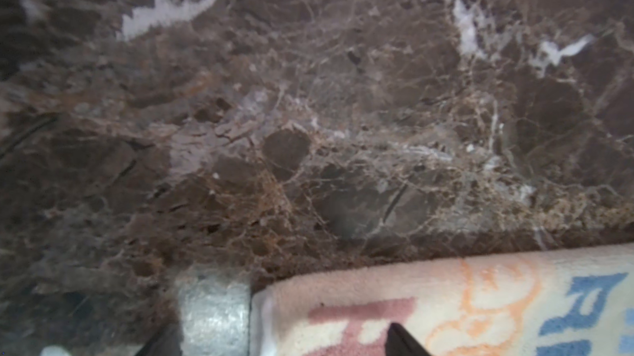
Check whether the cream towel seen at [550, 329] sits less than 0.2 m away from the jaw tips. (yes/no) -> Yes
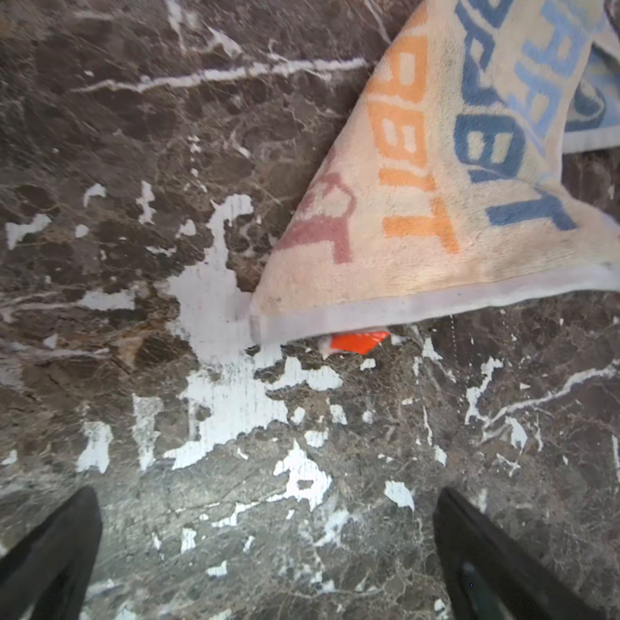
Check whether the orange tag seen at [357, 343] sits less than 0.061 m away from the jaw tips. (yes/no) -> No
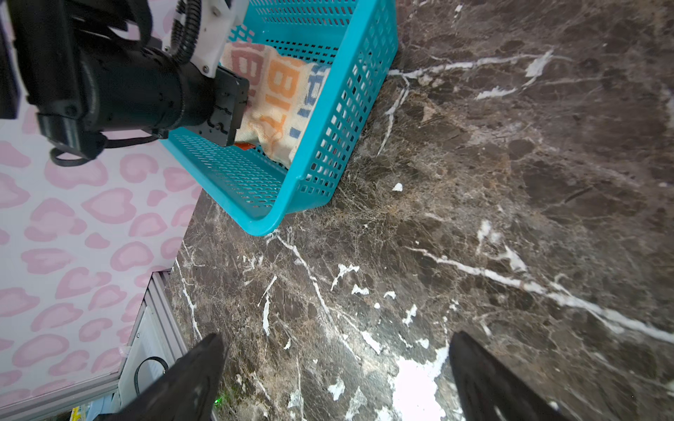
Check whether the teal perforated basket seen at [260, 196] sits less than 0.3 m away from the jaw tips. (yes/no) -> Yes
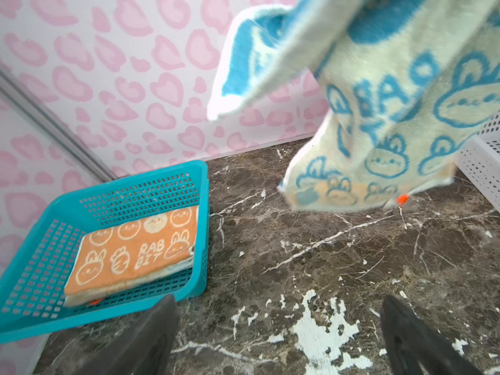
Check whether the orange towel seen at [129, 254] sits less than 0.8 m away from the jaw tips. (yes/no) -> Yes
